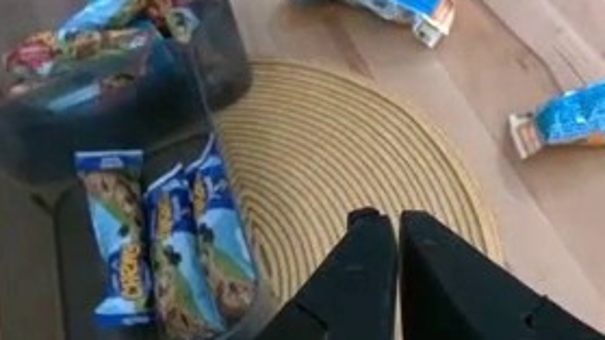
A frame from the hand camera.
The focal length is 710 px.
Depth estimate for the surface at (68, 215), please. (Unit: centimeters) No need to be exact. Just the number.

46

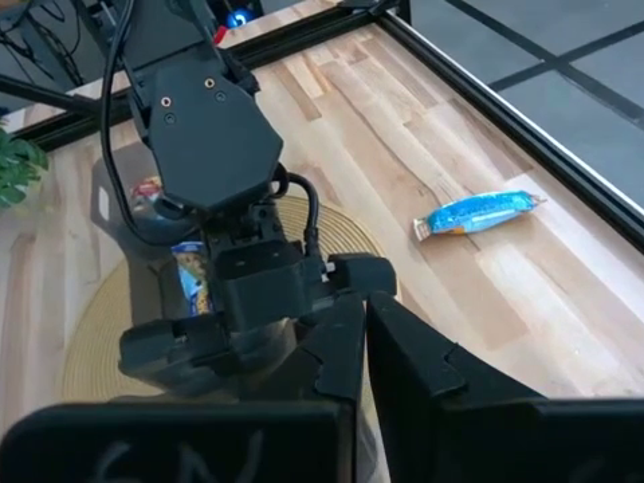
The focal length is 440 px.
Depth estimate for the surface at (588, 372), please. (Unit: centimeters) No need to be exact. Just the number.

36

